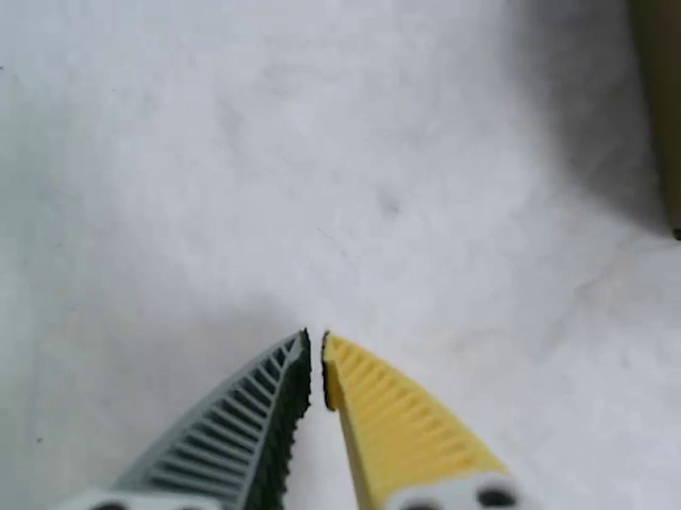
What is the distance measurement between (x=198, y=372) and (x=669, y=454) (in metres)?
0.164

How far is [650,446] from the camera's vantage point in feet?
0.529

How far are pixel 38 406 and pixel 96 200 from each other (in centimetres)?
7.9

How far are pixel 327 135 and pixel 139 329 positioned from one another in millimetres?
100

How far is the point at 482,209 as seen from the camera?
17.3cm

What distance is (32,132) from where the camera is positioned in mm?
188

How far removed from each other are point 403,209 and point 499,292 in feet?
0.146

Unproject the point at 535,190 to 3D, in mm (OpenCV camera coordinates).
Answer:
(69, -24, 173)

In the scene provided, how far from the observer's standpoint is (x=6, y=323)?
0.181m

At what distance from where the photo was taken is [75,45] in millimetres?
193

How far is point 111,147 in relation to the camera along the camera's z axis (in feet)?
0.609

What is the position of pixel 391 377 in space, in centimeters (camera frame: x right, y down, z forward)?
(1.2, 2.9, 11.5)

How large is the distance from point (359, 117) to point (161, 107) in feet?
0.252

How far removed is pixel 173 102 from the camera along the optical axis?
7.36 inches

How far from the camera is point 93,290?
181 mm

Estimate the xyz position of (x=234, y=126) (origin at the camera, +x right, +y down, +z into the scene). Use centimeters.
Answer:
(-4.1, -5.0, 18.4)

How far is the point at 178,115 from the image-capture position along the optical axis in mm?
186

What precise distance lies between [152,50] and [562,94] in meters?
0.158
